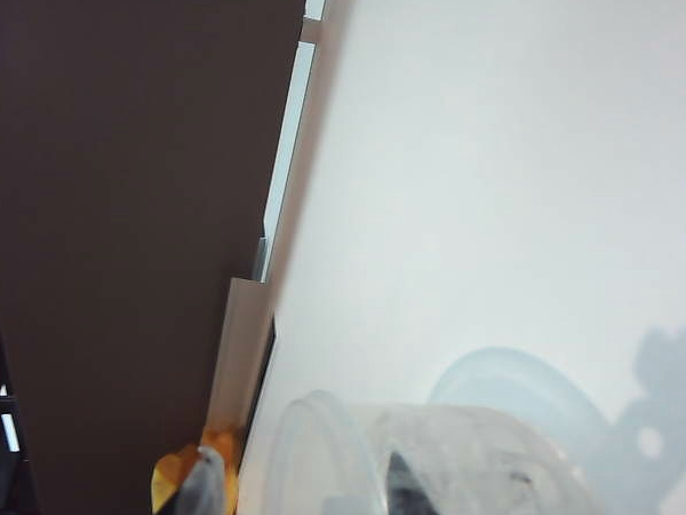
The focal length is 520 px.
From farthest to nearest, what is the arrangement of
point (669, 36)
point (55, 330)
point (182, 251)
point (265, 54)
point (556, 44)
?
point (55, 330)
point (182, 251)
point (265, 54)
point (556, 44)
point (669, 36)

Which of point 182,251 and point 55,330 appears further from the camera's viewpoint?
point 55,330

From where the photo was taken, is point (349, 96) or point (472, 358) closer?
point (472, 358)

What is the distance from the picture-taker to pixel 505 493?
0.148 m

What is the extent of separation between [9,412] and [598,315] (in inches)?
234.99

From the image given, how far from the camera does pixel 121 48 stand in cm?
50.5

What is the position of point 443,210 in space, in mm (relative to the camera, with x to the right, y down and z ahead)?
(49, -23, 251)

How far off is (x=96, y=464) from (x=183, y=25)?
0.802 metres

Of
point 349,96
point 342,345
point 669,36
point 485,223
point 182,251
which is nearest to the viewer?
point 669,36

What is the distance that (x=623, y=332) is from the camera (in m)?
0.143

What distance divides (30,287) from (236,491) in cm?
43.8

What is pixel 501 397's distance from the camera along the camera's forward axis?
0.194 meters

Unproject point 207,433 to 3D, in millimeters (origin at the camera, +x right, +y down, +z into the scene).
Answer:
(-235, 304, 910)

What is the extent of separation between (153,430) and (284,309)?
476 millimetres

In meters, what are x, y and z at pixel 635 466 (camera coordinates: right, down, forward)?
(0.077, 0.055, 0.135)

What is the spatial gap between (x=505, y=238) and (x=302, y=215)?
37.5cm

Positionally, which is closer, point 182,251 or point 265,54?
point 265,54

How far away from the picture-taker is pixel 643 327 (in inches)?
5.39

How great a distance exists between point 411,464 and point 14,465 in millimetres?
5703

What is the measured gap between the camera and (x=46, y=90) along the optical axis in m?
0.517

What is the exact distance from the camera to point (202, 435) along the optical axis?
0.929 m

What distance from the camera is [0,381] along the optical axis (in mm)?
4919

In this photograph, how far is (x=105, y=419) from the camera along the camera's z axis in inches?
34.51
